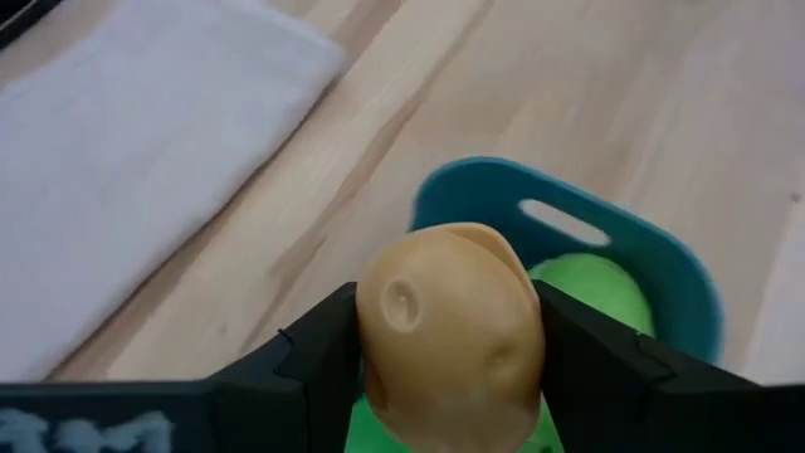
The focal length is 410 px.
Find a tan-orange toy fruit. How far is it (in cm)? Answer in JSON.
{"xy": [448, 301], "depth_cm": 7.8}
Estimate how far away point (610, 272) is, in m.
0.141
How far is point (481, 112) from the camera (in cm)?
22.0
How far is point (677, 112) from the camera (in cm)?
21.9
